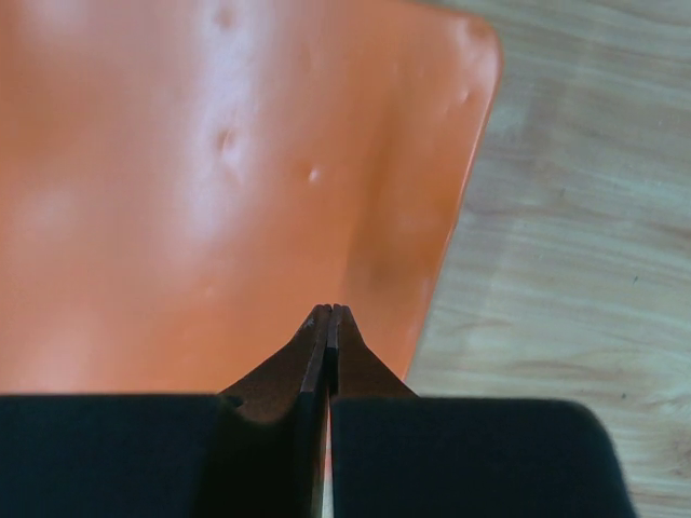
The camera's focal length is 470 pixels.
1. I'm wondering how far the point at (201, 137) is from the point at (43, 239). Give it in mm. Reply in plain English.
The real-world distance between the point at (43, 239) and the point at (201, 137) is approximately 71mm.
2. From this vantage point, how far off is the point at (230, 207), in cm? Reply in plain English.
The point at (230, 207) sits 17.4cm from the camera.
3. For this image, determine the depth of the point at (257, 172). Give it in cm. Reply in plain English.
The point at (257, 172) sits 17.1cm from the camera.
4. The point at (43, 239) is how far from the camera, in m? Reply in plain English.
Looking through the camera, the point at (43, 239) is about 0.172m away.
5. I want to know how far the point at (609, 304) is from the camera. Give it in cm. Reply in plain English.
The range from the camera to the point at (609, 304) is 25.5cm.
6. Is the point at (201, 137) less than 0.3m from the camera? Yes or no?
yes
